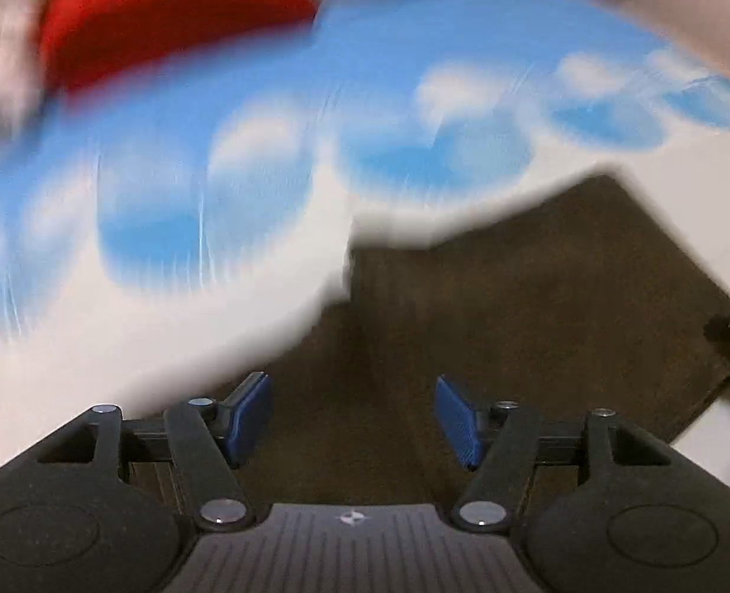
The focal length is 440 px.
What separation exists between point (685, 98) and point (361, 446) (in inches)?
33.36

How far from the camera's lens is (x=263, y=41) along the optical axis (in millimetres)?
764

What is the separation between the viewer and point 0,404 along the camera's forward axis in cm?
30.2

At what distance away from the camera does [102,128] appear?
23.63 inches

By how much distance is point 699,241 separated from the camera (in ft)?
1.278

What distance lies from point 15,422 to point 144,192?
308mm

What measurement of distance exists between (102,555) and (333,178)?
18.07 inches

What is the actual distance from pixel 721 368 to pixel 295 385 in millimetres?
357

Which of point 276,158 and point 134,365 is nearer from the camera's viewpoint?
point 134,365

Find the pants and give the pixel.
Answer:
[535, 307]

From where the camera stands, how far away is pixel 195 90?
647mm

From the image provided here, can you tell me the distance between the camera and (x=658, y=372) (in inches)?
11.26

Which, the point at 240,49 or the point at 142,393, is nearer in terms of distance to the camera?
the point at 142,393

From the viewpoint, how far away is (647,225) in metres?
0.338

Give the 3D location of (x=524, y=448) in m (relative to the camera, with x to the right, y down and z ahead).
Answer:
(0.032, 0.031, 0.081)

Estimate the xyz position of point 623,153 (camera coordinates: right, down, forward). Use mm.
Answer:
(345, -186, 492)

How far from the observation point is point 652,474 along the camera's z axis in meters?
0.063

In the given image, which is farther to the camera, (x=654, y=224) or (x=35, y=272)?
(x=35, y=272)
